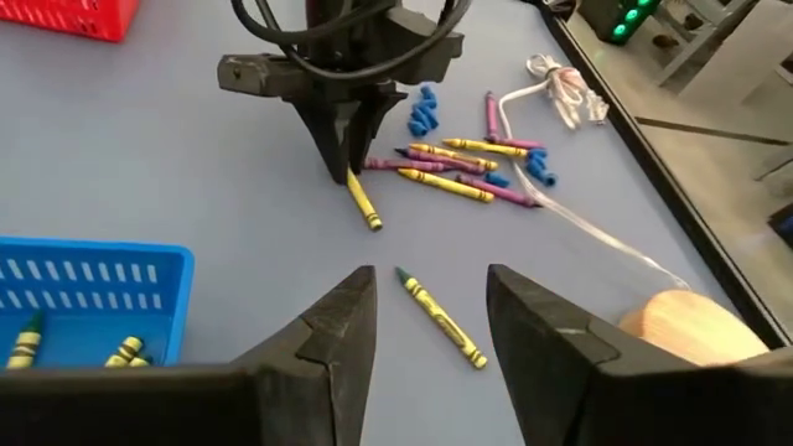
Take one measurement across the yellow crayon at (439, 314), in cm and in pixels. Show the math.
Actual size ~ 9.1 cm
Endpoints: (397, 267), (484, 366)
Apparent size = sqrt((484 - 397)**2 + (366 - 267)**2) = 132 px
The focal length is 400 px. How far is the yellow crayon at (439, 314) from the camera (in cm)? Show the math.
Distance from the camera = focal length * actual size / apparent size = 400 * 9.1 / 132 = 27.6 cm
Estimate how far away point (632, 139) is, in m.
0.522
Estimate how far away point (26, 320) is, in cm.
21.0
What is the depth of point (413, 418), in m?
0.243
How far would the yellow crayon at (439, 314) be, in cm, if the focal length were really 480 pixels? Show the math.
Distance from the camera = focal length * actual size / apparent size = 480 * 9.1 / 132 = 33.1 cm
